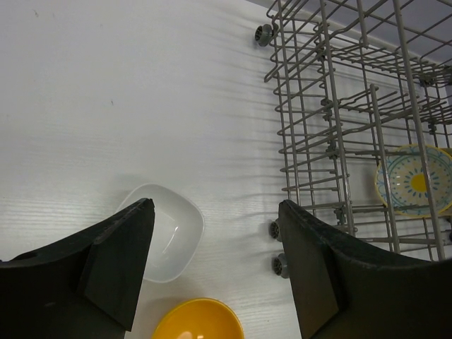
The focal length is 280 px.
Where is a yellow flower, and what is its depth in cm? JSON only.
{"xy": [415, 180], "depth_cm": 48.8}
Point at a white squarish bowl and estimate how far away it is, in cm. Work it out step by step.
Pixel: (166, 240)
Edge pixels: (148, 184), (182, 271)
Size in pixels = √((182 − 148)² + (271 − 184)²) = 93 px
Physical size ≈ 11.0 cm
Depth = focal length × physical size / size in pixels = 280 × 11.0 / 93 = 33.1 cm
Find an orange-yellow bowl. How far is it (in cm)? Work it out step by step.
Pixel: (198, 321)
Edge pixels: (162, 318), (237, 318)
Size in pixels = 237 − 162 = 75 px
Physical size ≈ 8.8 cm
Depth = focal length × physical size / size in pixels = 280 × 8.8 / 75 = 32.9 cm
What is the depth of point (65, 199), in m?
0.32
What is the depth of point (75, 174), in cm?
33.4
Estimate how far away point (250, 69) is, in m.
0.47
